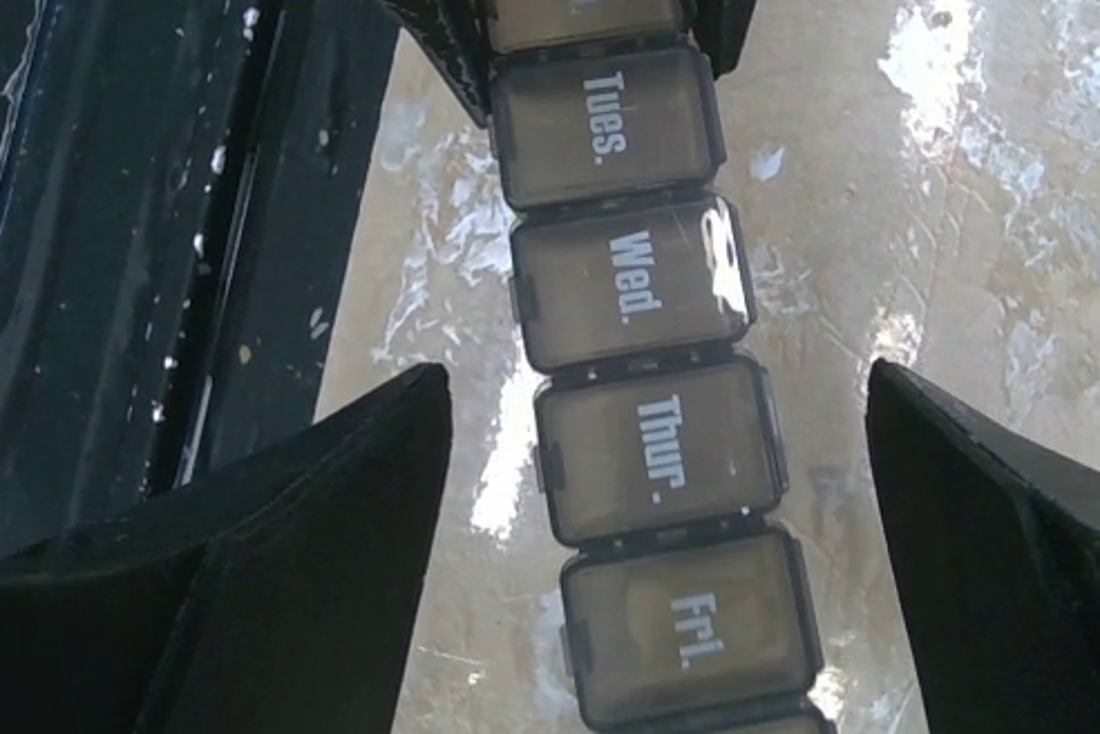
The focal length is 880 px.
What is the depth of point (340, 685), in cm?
10.2
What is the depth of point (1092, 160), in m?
0.23
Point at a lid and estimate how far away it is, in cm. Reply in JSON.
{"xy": [642, 278], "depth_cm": 14.9}
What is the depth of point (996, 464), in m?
0.10
